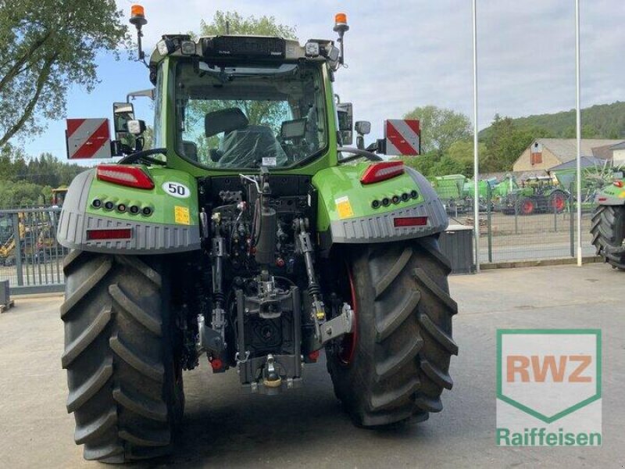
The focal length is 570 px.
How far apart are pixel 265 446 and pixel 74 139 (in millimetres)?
4432

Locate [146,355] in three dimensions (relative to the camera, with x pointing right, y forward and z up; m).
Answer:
(-0.89, 3.06, -0.65)

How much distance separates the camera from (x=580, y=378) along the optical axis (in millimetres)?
4512

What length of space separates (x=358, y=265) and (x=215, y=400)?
187 centimetres

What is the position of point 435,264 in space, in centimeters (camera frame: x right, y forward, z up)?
(76, 349, -18)

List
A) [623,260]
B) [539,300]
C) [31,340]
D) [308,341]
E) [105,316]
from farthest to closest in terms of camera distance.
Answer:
[623,260]
[539,300]
[31,340]
[308,341]
[105,316]

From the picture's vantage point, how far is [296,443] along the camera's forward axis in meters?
3.65

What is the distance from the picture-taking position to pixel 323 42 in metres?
4.07

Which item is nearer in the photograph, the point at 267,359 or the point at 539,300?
the point at 267,359

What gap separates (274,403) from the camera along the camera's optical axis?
442 centimetres

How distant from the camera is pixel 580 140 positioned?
1180 centimetres

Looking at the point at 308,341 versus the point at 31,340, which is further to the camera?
the point at 31,340

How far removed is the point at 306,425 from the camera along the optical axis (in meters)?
3.94

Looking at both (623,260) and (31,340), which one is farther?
(623,260)

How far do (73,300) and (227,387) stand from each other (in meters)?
2.16

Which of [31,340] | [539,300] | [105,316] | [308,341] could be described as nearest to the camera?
[105,316]

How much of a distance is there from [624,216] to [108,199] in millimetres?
10473

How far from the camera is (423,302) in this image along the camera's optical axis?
338 cm

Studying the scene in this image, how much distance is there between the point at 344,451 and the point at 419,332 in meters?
0.88

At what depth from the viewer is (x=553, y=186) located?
2836cm

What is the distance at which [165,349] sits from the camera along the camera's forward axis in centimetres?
316

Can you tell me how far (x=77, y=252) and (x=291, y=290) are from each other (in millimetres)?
1237

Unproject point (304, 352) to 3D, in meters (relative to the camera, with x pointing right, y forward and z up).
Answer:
(-0.05, 3.61, -0.75)
